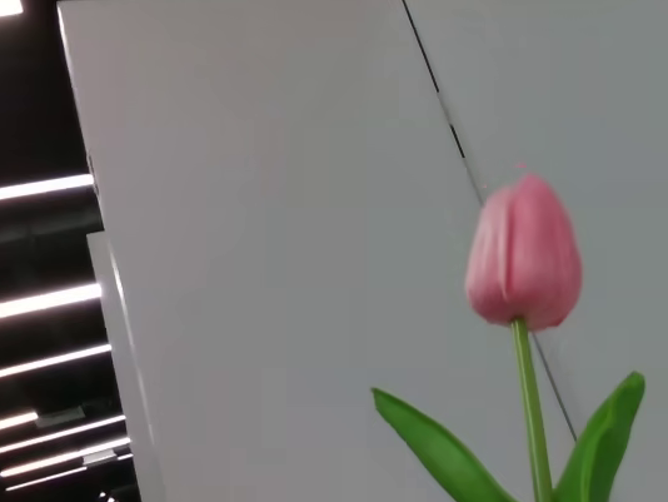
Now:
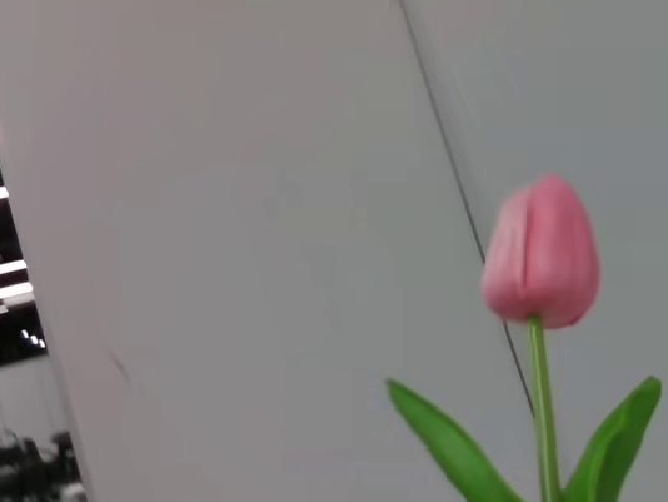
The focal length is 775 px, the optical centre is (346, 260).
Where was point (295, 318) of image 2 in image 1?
[384, 475]
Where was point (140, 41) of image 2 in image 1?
[245, 226]
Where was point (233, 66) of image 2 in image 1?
[324, 244]
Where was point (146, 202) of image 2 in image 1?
[248, 366]
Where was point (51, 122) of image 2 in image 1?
[168, 297]
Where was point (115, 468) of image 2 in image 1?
out of view
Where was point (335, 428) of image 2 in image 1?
out of view
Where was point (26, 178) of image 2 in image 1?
[145, 348]
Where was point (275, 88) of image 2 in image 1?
[361, 261]
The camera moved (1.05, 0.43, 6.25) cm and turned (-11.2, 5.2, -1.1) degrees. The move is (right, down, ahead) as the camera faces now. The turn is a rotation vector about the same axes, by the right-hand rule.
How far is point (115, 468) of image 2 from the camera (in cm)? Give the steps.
Same point in image 1: out of view, so can't triangulate
Depth ≈ 60.3 cm
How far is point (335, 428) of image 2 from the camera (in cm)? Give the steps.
Same point in image 1: out of view, so can't triangulate
Depth ≈ 65.7 cm
